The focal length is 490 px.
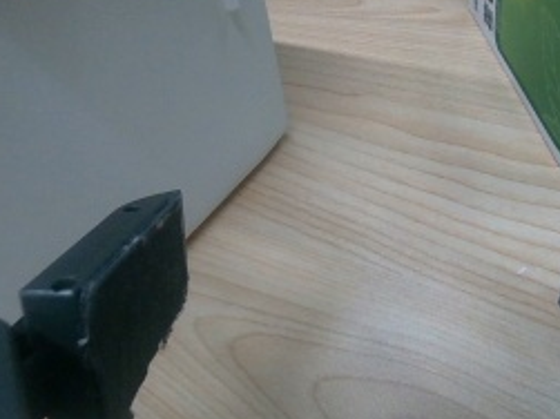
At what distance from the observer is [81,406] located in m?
0.070

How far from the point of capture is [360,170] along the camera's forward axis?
0.191 m

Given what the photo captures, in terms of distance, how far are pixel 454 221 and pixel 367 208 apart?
0.031 m

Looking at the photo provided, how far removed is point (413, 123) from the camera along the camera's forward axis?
0.670 ft

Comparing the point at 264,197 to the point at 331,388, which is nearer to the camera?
the point at 331,388

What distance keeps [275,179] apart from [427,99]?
3.18 inches

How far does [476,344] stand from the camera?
0.132 metres

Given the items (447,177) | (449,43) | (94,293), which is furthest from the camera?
(449,43)

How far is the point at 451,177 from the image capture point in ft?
0.585

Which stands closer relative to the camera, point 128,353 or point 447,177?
point 128,353

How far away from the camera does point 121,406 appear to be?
76 millimetres

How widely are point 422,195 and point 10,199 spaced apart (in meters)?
0.128

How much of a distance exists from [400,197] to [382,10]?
0.159m

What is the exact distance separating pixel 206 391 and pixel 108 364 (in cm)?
7.4

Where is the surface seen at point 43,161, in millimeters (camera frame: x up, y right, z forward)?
(12, -58, 125)

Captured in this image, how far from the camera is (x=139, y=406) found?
5.57 inches

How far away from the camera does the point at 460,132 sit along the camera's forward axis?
0.195 m

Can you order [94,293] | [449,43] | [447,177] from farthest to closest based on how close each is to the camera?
[449,43] → [447,177] → [94,293]

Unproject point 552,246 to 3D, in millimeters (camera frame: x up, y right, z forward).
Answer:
(-12, 88, 148)

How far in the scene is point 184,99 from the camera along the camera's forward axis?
0.156 meters

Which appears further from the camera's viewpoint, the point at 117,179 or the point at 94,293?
the point at 117,179

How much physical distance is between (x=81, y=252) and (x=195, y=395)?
7.8cm

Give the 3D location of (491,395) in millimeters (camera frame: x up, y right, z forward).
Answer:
(-48, 55, 121)
